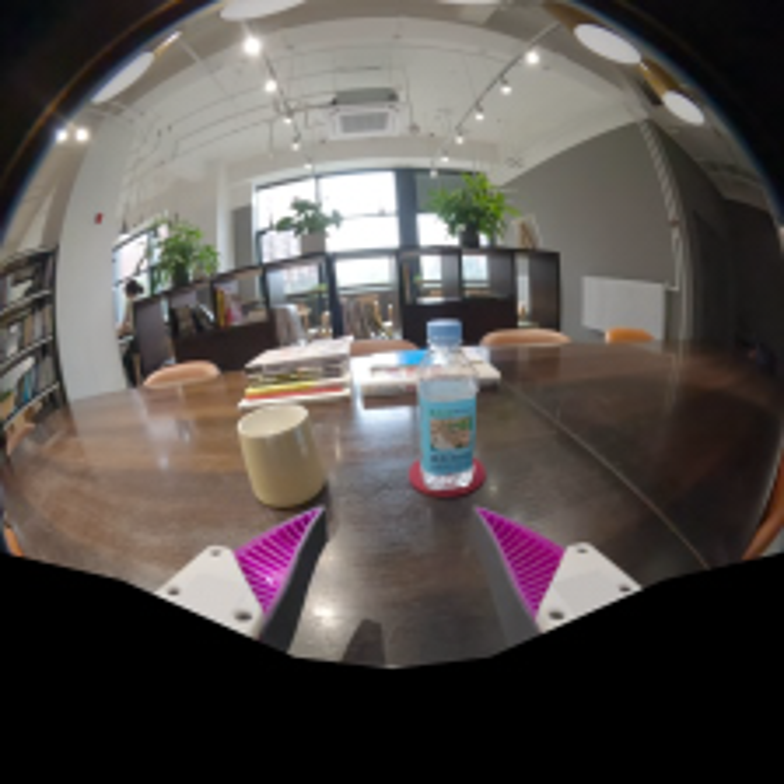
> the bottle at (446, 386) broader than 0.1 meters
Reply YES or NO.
NO
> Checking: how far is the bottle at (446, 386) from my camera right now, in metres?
0.282
